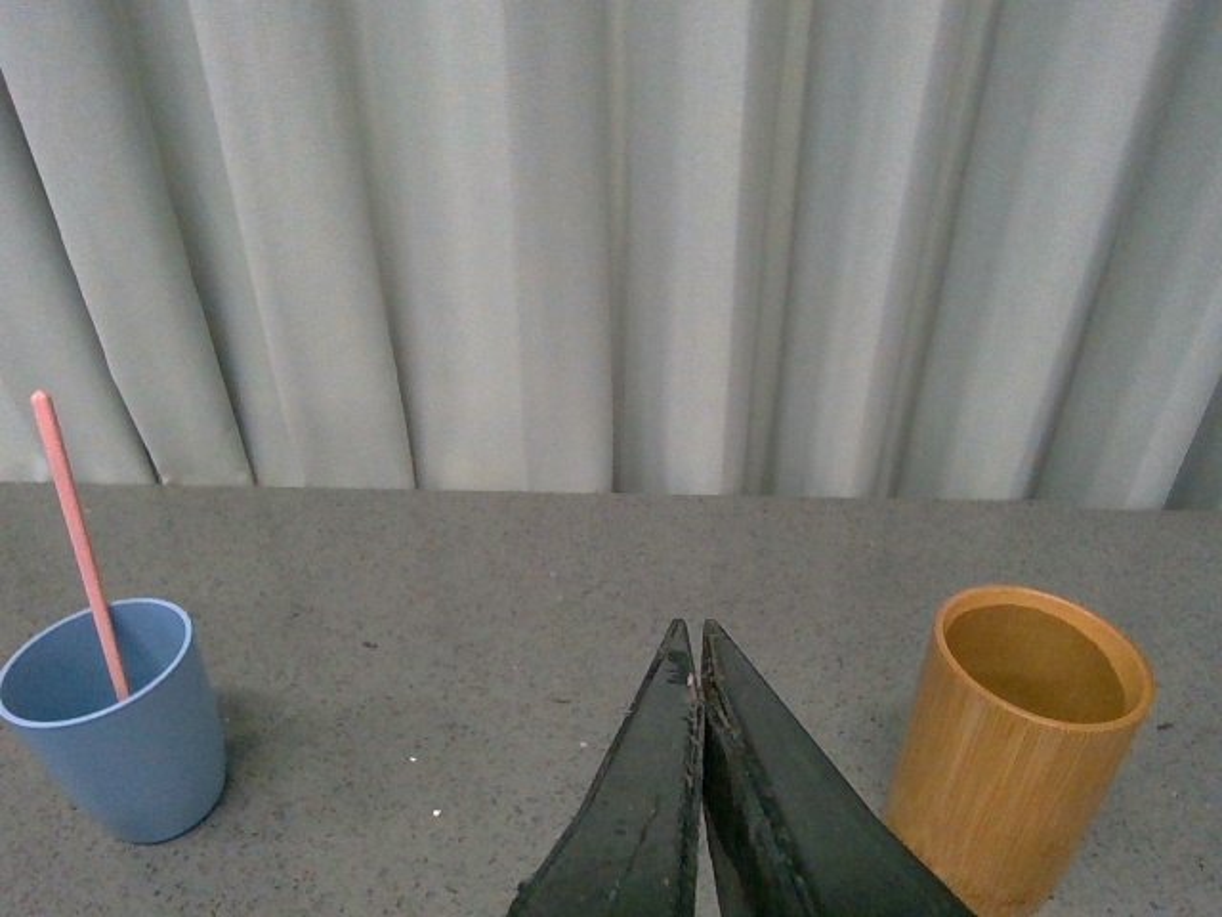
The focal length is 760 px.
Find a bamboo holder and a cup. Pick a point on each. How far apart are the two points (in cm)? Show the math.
Bamboo holder: pixel (974, 793), depth: about 30.9 cm
Cup: pixel (138, 759), depth: about 33.2 cm
Gap across the image: about 35.8 cm
Depth gap = 33.2 - 30.9 = 2.3 cm
Distance = sqrt(gap across the image^2 + depth gap^2) = sqrt(35.8^2 + 2.3^2) = 35.9 cm
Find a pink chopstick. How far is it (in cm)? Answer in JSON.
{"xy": [44, 409], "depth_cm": 29.4}
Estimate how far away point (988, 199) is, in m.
0.563
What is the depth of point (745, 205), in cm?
53.2
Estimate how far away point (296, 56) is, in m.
0.478
